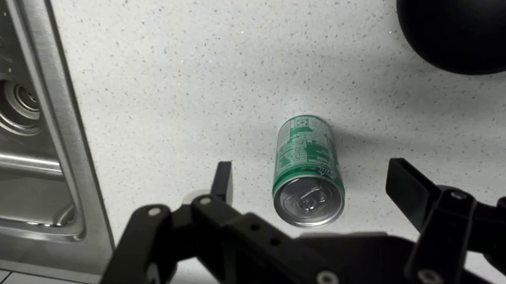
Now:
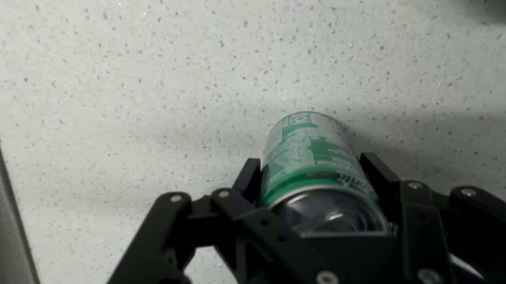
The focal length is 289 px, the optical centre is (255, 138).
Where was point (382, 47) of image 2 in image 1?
[353, 82]
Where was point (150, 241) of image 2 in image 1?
on the gripper
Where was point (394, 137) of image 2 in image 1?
[359, 138]
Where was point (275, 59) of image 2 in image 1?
[281, 85]
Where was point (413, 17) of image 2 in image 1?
[375, 65]
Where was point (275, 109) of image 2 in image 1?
[280, 117]
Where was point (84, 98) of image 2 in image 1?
[147, 103]
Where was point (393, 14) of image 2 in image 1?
[362, 62]
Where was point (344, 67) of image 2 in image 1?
[327, 93]
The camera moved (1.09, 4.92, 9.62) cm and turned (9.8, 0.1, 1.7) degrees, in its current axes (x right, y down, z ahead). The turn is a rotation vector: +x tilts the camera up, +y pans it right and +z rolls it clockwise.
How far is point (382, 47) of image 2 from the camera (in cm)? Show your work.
Match in image 1: (353, 82)
Lens distortion: small
With the camera's turn undone = (353, 82) rotated by (-9.8, -0.1, -1.7) degrees = (350, 129)
Parallax in y = 129 - 47 = 82 px
Pixels from centre = 129 - 138 = -9 px
Depth = (focal length * move down - pixels from centre * move ahead) / parallax = (289 * 4.92 - (-9) * 9.62) / 82 = (1421.88 - (-86.58)) / 82 = 1508.46 / 82 = 18.4 cm
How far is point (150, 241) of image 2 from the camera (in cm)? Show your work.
Match in image 1: it moves with the camera, so can't triangulate
Depth by eye ≈ 9.2 cm
